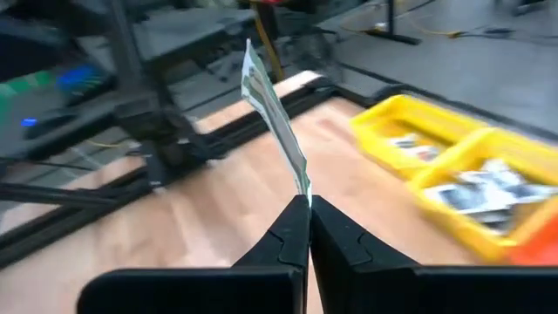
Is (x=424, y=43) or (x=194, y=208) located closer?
(x=194, y=208)

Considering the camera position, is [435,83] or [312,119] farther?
[435,83]

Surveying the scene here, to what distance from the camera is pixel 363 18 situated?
12.160ft

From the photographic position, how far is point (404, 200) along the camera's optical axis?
0.381 m

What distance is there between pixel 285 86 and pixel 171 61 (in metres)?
0.333

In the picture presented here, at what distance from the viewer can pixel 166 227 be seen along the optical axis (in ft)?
1.467

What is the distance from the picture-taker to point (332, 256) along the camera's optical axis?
7.1 cm

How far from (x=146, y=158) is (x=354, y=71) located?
2469 millimetres

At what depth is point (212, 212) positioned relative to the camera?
1.474ft

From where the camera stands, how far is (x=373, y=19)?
360.8 cm

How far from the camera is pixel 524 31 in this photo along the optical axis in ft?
8.031

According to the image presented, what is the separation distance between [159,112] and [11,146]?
0.491 m

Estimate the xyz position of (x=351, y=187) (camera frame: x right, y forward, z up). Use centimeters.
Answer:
(10.3, 42.1, -4.5)

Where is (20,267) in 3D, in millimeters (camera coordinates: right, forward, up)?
(-421, 450, -177)

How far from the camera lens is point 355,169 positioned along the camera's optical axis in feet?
1.467

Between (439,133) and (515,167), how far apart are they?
0.106m

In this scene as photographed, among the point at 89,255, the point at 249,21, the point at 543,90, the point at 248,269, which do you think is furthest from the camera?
the point at 543,90

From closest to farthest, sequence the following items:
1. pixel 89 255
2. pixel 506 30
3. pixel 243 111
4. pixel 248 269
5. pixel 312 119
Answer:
pixel 248 269, pixel 89 255, pixel 312 119, pixel 243 111, pixel 506 30

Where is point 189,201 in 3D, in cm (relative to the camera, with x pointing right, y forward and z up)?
(-15.9, 48.3, -7.5)

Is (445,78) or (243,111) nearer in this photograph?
(243,111)

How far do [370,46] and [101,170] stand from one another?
301.6 cm

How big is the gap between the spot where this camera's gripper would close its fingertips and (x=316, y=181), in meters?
0.341

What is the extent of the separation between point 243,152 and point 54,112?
0.549 meters

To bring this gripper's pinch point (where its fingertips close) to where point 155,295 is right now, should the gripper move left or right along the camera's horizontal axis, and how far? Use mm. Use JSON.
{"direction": "left", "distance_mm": 27}

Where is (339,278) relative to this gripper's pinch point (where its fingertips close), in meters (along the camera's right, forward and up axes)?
(0.003, -0.043, -0.010)

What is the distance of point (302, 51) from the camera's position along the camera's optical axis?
2.189m

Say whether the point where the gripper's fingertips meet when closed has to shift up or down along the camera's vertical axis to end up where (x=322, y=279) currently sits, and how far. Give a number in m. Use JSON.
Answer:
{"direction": "down", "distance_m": 0.017}
